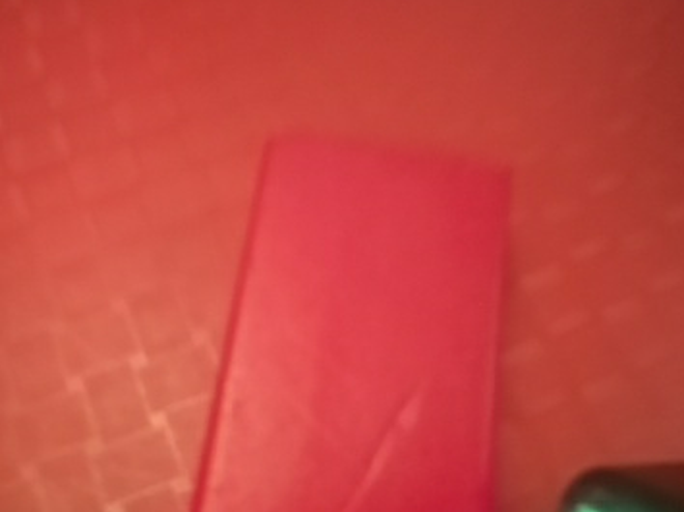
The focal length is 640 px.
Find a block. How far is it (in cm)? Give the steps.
Pixel: (358, 485)
Edge pixels: (204, 463), (491, 485)
Apparent span = √((491 - 204)² + (485 - 463)²) = 288 px
Physical span ≈ 3.3 cm
Depth = focal length · physical span / apparent span = 640 · 3.3 / 288 = 7.3 cm
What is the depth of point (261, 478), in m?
0.073
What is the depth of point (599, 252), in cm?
9.4
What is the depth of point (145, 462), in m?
0.085
